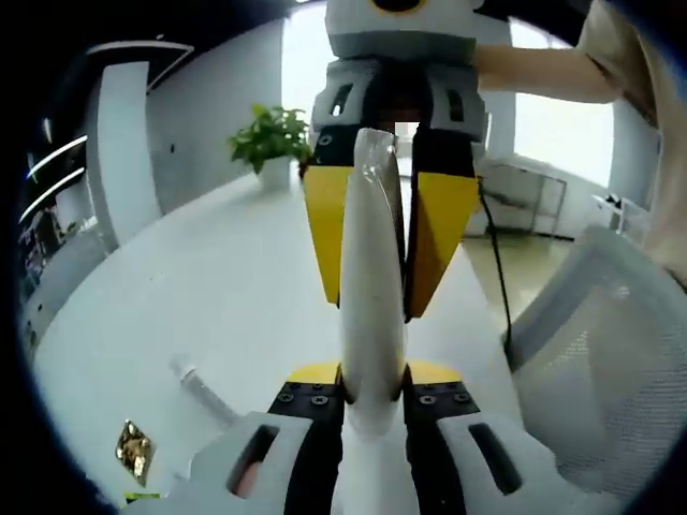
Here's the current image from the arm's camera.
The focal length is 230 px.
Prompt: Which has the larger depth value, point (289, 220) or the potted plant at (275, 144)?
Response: The potted plant at (275, 144) is more distant.

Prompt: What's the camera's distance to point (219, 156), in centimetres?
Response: 198.4 centimetres or so.

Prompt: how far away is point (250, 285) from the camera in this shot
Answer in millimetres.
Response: 305 millimetres or so.

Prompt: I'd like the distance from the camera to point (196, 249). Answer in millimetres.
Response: Point (196, 249) sits about 415 millimetres away.

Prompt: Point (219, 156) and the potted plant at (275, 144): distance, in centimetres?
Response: About 202.8 centimetres.

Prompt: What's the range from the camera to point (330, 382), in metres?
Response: Point (330, 382) sits about 0.087 metres away.

